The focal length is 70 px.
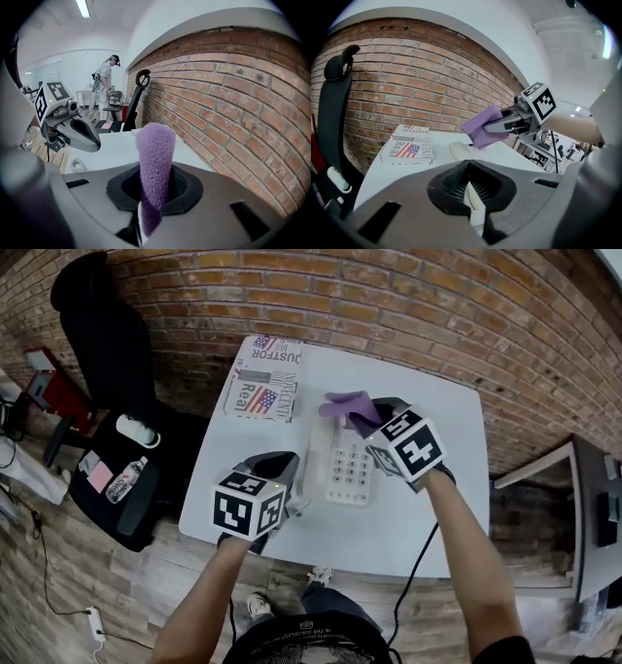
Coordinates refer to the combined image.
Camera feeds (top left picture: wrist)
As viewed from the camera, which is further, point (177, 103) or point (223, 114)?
point (177, 103)

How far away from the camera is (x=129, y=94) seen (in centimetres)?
197.3

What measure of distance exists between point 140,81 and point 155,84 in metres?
0.52

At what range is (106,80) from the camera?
1114mm

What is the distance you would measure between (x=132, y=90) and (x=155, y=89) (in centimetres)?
122.7

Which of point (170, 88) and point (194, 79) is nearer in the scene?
point (194, 79)

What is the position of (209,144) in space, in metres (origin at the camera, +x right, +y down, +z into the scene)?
(0.261, 0.103, 0.306)

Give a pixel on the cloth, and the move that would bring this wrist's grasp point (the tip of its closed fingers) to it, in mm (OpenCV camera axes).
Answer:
(154, 160), offset (5, -20, -45)

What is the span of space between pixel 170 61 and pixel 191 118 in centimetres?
49.8

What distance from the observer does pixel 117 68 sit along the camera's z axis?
6.793 ft

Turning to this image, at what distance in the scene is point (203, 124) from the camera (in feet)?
1.10

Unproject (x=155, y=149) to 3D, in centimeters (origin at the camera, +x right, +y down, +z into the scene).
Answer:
(-0.1, 2.4, 6.5)

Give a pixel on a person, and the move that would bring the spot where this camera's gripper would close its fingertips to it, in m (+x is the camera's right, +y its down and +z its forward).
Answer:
(104, 77), offset (-0.947, -0.908, 0.954)

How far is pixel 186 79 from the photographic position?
15.49 inches

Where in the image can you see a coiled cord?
(77, 165)

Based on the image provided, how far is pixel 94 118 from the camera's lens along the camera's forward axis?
1.75 metres

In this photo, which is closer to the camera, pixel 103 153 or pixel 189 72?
pixel 103 153

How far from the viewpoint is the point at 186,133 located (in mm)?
428

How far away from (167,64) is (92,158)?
797 mm

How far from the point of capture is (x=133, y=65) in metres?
1.51
